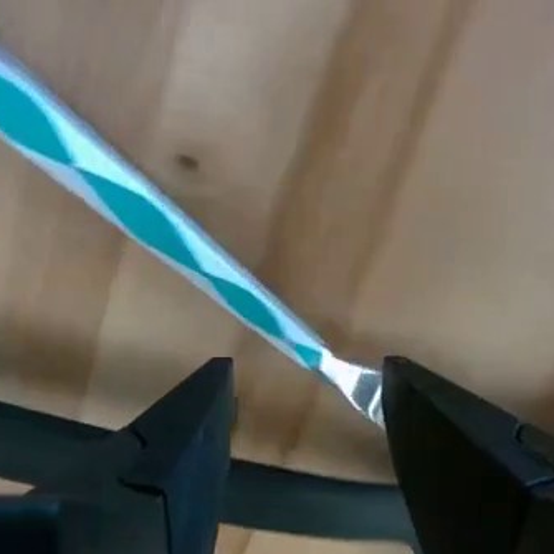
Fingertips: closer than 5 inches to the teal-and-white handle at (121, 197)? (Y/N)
Y
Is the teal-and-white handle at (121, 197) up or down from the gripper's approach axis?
up
